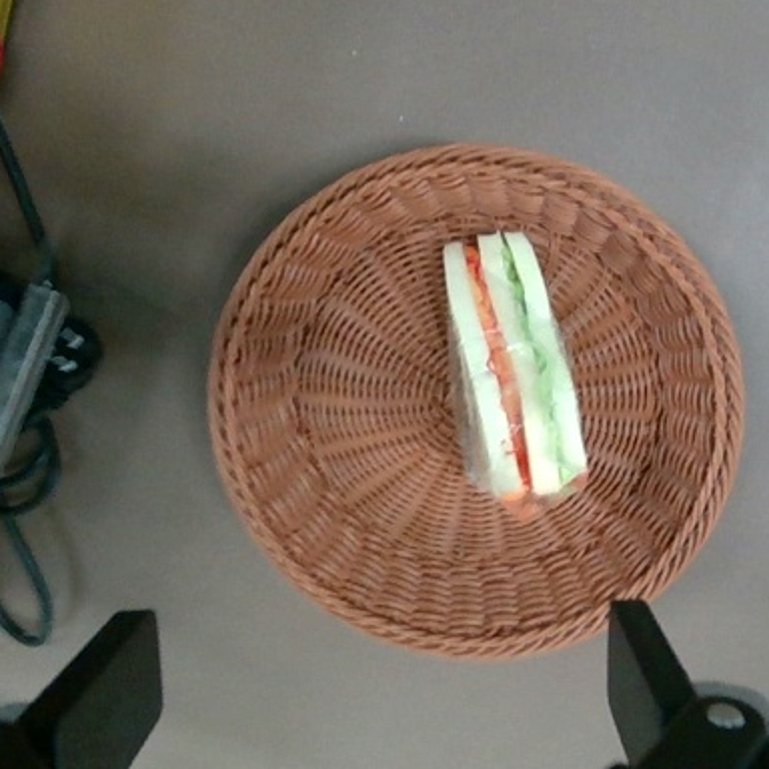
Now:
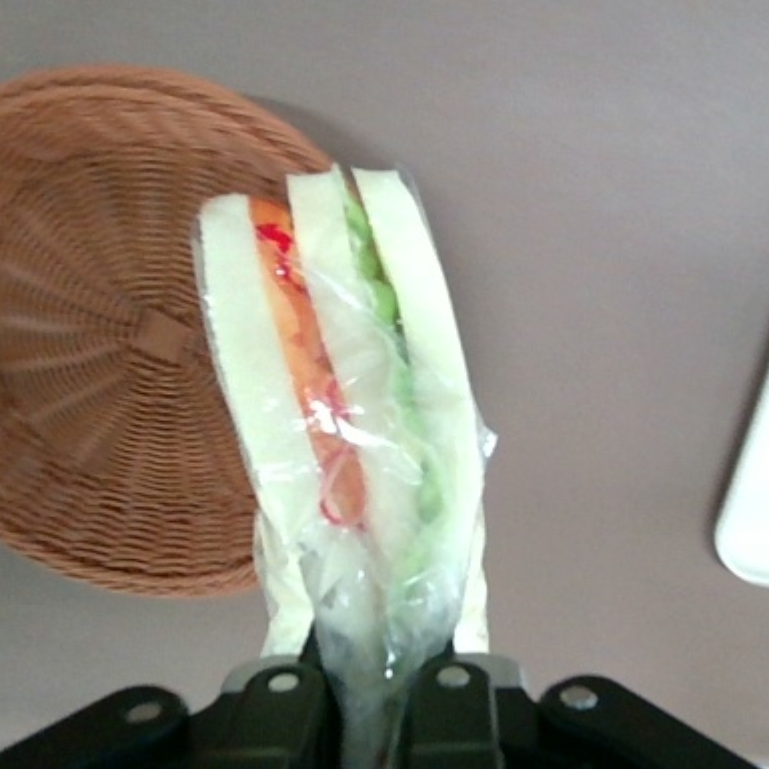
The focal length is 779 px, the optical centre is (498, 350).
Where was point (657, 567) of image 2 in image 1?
out of view
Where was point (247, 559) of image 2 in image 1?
[508, 629]
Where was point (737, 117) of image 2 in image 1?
out of view
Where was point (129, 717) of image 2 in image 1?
on the gripper
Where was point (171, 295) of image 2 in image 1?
hidden
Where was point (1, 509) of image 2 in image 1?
[282, 536]
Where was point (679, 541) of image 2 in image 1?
out of view
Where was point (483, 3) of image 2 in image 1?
out of view
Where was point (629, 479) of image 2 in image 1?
out of view
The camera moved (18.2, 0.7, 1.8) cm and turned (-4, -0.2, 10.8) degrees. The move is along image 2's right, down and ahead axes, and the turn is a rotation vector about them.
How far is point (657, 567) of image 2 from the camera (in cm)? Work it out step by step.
Same point in image 1: out of view, so can't triangulate
Estimated depth ~ 51.4 cm
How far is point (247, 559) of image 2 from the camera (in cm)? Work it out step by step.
Same point in image 1: (508, 629)
Lens distortion: small
Corrected for the turn = (508, 629) rotated by (4, 0.2, -10.8) degrees = (556, 563)
Disparity in x = 556 - 247 = 309 px
Pixels from centre = 556 - 498 = 58 px
Depth = (focal length * move right - pixels from centre * move ahead) / disparity = (779 * 18.2 - 58 * 1.8) / 309 = (14177.8 - 104.4) / 309 = 14073.4 / 309 = 45.5 cm
